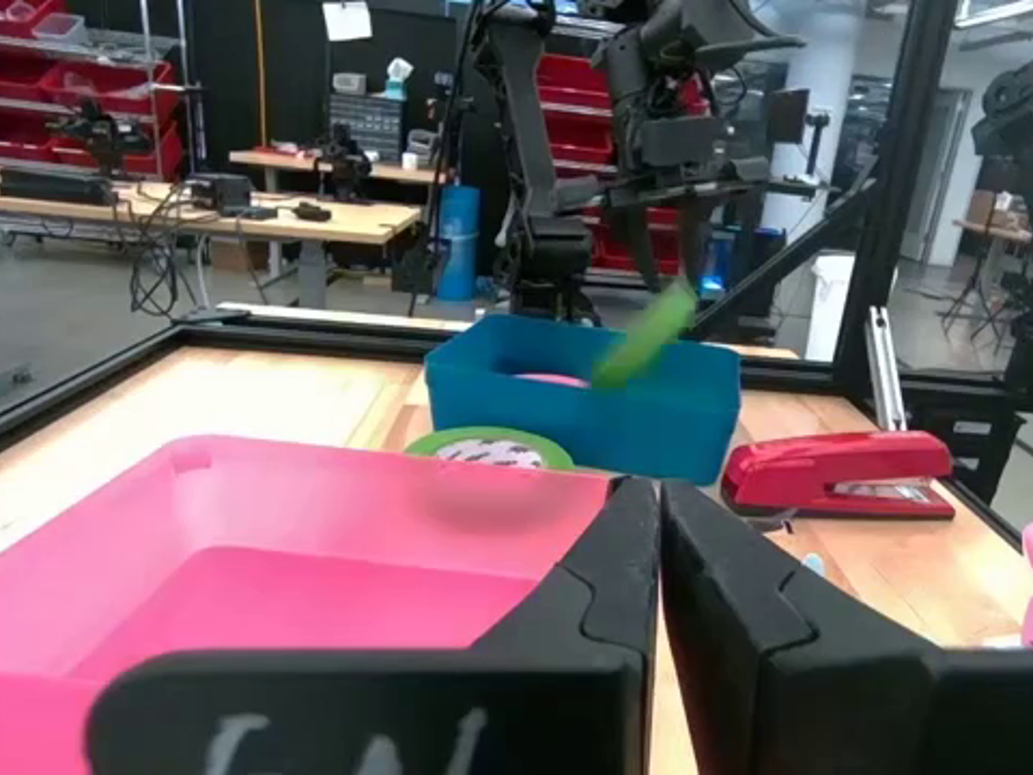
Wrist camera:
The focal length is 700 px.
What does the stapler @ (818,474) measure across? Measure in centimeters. approximately 6.0 cm
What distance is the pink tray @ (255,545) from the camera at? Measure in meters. approximately 0.403 m
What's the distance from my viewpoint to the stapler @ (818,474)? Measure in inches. approximately 19.7 in
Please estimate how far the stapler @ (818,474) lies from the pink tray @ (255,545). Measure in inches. approximately 14.7 in
